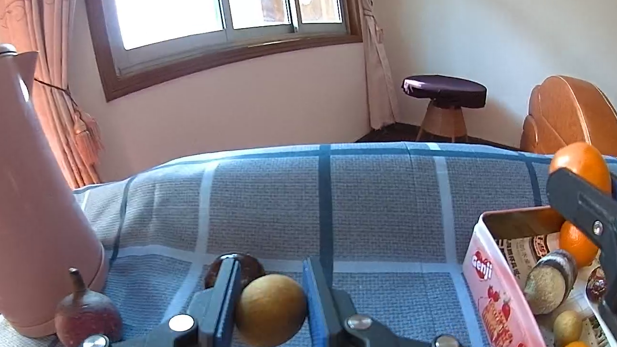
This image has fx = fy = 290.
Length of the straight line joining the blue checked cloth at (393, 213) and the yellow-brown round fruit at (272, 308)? 161 mm
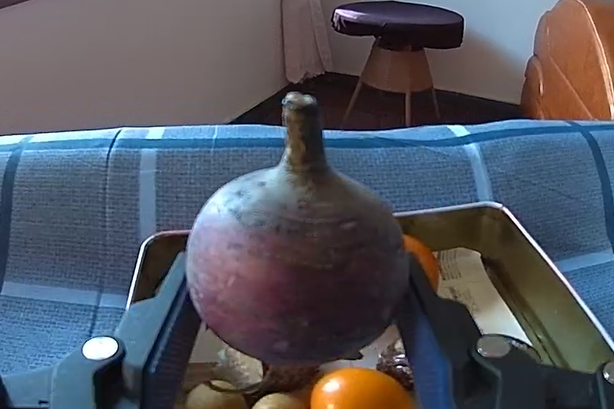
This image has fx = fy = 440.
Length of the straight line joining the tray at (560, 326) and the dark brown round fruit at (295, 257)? 172 mm
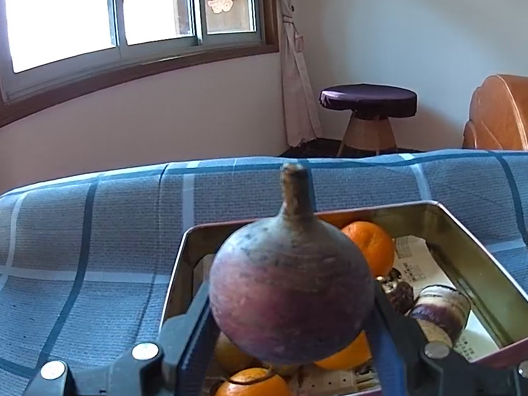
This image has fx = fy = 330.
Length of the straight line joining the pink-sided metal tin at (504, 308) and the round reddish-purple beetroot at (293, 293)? 163 mm
